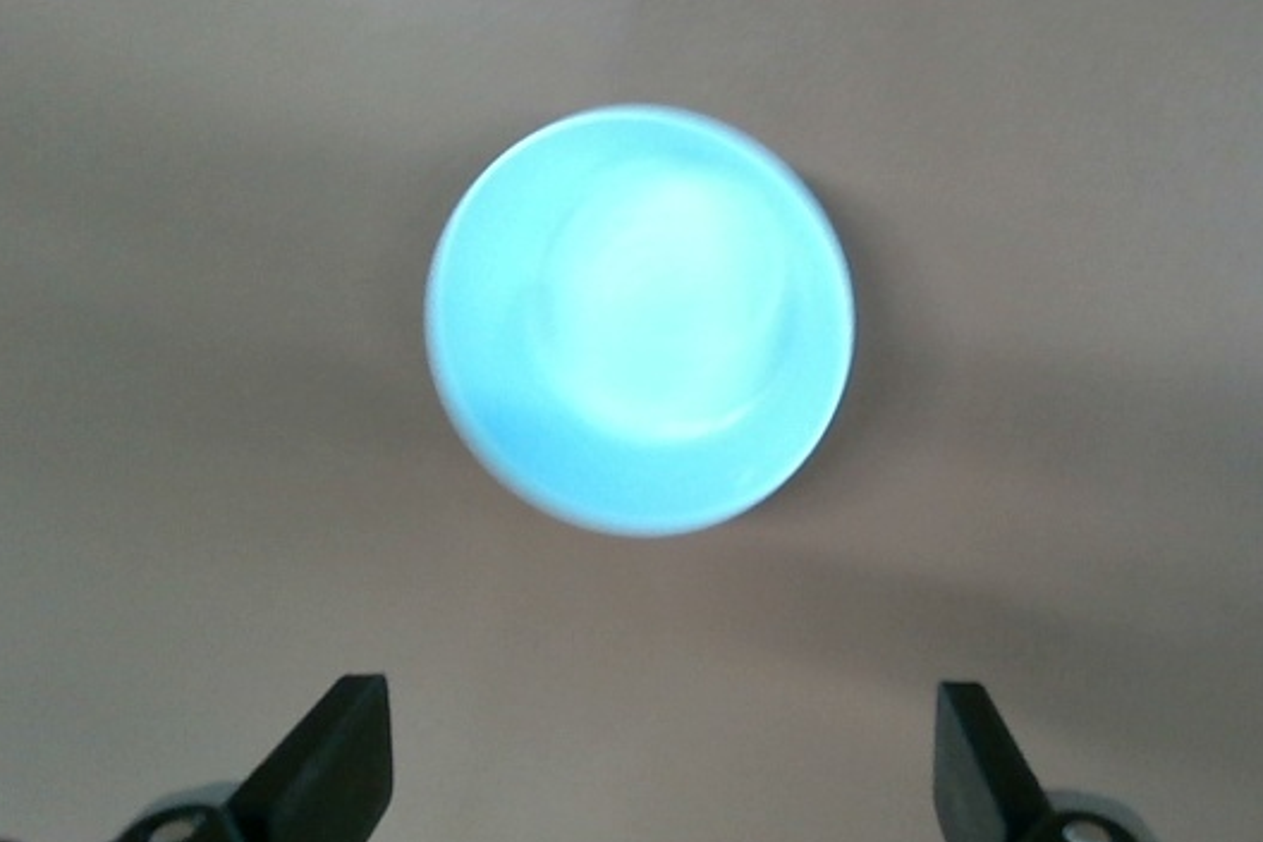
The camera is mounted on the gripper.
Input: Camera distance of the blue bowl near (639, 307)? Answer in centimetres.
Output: It's about 29.7 cm away.
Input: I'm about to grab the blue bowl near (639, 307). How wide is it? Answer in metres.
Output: Roughly 0.120 m.
